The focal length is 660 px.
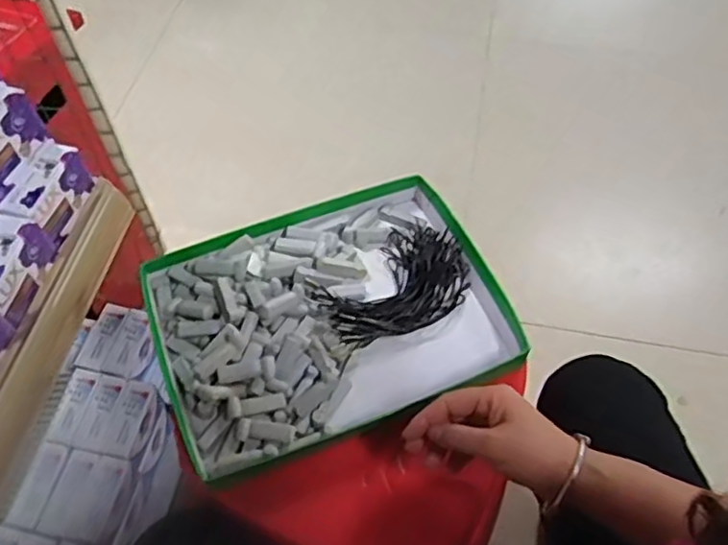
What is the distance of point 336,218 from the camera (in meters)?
0.685

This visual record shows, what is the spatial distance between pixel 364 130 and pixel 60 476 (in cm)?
135.4

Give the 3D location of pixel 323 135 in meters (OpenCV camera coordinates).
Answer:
(-0.121, -0.406, 1.957)

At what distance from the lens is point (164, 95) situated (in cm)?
186.9

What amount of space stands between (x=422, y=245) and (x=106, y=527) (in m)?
0.481

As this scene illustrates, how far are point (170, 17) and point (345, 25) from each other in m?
0.486

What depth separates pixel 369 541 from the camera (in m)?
0.569

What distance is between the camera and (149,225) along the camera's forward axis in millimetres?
817

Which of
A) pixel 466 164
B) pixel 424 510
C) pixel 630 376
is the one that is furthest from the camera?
pixel 466 164

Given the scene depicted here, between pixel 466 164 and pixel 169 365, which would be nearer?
pixel 169 365

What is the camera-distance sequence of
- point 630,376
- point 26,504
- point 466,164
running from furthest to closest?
point 466,164, point 26,504, point 630,376

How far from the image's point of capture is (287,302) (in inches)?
24.36

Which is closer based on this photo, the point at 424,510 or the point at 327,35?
the point at 424,510

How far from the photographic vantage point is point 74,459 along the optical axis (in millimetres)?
777

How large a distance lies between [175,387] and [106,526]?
275mm

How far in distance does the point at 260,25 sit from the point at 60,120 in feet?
4.429

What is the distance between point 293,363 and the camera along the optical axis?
23.89 inches

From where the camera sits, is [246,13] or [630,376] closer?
[630,376]

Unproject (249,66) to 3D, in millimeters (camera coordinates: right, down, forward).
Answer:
(-329, -591, 1893)

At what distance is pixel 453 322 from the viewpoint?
2.106ft

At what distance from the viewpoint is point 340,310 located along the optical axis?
0.613m

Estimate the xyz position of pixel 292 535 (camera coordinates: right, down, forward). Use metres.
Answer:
(-0.060, 0.222, 0.555)

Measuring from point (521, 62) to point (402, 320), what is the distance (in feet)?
3.959
